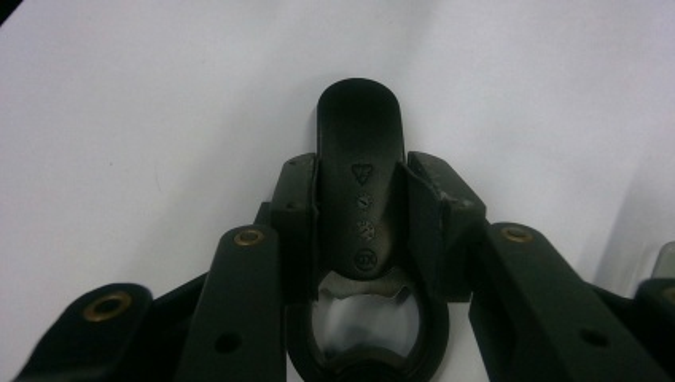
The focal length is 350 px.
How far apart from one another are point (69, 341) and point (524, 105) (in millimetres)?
133

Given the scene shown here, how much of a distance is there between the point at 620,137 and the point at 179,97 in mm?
150

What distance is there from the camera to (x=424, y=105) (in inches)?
4.63

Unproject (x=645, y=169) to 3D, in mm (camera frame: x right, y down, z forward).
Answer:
(100, -7, 111)

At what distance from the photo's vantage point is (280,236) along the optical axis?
0.075m

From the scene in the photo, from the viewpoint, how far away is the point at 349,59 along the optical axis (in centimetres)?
12.2

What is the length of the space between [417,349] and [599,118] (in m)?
0.099

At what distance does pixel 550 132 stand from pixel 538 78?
0.020 meters

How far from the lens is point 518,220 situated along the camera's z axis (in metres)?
0.108

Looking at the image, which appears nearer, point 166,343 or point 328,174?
point 166,343

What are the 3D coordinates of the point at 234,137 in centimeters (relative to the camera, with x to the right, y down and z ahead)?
(-3.4, -1.8, 11.6)

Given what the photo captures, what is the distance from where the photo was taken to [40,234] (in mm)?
110

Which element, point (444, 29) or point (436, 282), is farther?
point (444, 29)

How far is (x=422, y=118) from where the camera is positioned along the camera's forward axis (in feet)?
0.382

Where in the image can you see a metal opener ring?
(360, 179)

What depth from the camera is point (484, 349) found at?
0.069 meters

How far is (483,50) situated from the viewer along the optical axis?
0.402 ft

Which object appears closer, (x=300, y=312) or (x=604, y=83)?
(x=300, y=312)
